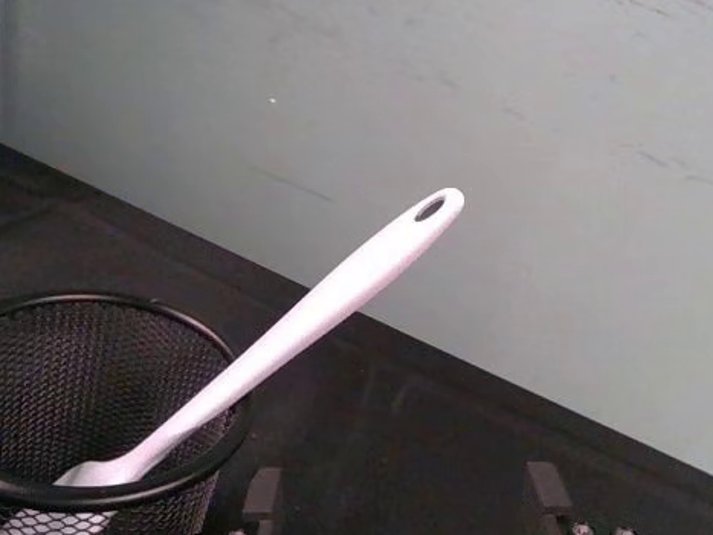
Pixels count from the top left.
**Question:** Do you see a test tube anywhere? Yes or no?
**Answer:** No

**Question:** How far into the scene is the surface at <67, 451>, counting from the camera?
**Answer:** 8.9 in from the camera.

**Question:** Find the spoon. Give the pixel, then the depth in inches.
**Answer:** <335, 295>, 7.1 in

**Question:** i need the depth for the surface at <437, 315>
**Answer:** Approximately 30.4 in.

